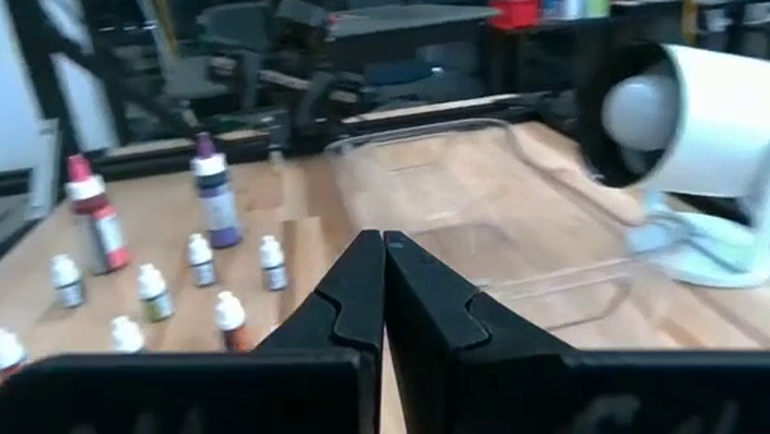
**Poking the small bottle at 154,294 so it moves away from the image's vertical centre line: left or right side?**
right

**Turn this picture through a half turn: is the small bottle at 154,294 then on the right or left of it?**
right

